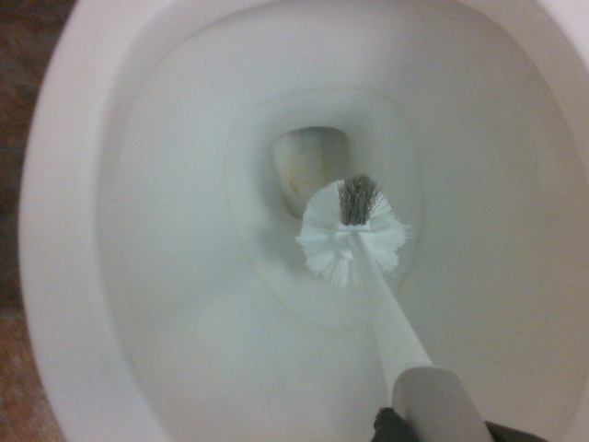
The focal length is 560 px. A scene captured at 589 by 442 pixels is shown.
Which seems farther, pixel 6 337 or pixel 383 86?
pixel 6 337

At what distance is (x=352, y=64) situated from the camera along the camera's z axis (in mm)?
450

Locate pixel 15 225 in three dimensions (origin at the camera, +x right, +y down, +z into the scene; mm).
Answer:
(-322, 13, 647)

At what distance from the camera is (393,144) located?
502mm

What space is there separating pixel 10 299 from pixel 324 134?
1.301 feet

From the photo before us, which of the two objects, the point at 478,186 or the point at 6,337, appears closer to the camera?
the point at 478,186

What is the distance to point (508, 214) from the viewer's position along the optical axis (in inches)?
16.68

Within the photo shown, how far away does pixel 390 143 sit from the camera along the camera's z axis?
0.503 m

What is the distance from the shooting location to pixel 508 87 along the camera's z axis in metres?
0.401

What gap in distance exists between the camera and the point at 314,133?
0.546 meters

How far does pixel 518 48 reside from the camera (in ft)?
1.230

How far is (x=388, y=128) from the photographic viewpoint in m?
0.501

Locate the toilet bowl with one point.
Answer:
(174, 266)

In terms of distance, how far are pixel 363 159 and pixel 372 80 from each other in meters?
0.083

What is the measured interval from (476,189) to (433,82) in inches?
3.59

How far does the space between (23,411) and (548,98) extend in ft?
1.924

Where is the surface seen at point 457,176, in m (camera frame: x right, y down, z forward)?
(0.132, -0.031, 0.458)
